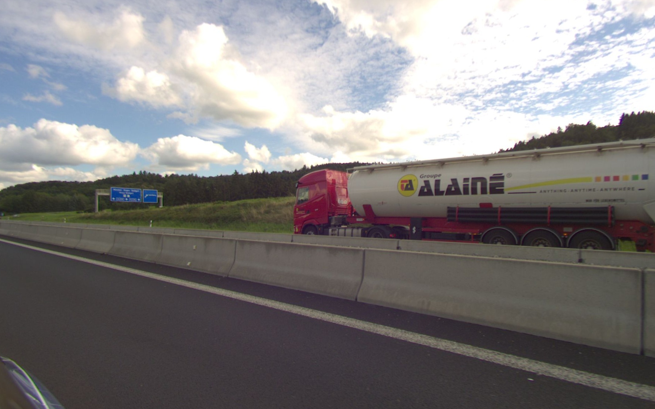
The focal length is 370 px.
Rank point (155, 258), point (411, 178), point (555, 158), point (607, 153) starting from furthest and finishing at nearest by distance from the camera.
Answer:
1. point (411, 178)
2. point (555, 158)
3. point (607, 153)
4. point (155, 258)

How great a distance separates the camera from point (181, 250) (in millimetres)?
9767

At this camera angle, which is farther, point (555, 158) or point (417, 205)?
point (417, 205)

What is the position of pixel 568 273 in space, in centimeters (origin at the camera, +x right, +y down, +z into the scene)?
(274, 77, 420)

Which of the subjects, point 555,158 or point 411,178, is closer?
point 555,158

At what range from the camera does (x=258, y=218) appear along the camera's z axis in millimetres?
38524

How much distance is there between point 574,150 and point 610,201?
72.2 inches

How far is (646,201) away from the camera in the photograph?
1043 cm

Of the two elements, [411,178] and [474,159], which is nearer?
[474,159]

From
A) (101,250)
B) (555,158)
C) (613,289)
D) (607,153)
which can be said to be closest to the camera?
(613,289)

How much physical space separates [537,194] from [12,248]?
21.3m

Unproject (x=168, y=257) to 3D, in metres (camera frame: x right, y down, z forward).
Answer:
(-4.35, 1.41, 10.14)

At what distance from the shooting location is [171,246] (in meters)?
10.2

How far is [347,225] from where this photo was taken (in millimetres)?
17072

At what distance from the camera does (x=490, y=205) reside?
43.2 ft

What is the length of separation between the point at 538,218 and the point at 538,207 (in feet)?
1.14

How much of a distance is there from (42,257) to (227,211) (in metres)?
31.7

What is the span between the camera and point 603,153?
36.9 feet

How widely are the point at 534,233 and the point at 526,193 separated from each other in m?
1.40

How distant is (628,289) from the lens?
3.84m

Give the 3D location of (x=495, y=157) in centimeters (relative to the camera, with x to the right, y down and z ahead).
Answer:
(613, -168, 1345)

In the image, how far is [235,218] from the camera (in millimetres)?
40861

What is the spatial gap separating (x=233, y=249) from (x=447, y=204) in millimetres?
9011
